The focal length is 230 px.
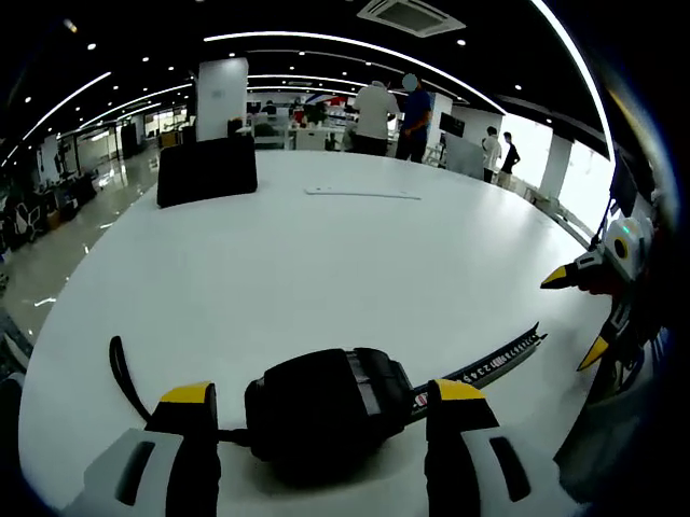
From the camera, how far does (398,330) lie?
202 millimetres

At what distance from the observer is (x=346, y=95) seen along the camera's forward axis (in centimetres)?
520.0

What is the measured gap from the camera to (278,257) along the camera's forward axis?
270 mm

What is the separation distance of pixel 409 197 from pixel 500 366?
1.372ft

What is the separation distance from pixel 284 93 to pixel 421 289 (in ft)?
23.61

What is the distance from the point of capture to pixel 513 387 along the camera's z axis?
149 millimetres

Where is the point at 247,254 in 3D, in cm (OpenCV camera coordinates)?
(-10.7, -2.1, 27.0)

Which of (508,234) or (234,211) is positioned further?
(508,234)

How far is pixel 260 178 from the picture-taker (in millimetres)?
510

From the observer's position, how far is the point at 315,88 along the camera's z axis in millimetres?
4998

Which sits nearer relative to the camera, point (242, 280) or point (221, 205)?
point (242, 280)

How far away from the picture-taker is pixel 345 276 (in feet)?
0.84

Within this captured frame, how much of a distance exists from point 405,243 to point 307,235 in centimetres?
14.3

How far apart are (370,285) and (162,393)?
0.23 metres

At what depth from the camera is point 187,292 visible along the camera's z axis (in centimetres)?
21.2

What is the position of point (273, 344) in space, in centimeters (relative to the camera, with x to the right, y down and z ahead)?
(-5.0, 6.1, 18.1)

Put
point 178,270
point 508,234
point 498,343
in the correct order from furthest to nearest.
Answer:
point 508,234 > point 178,270 > point 498,343

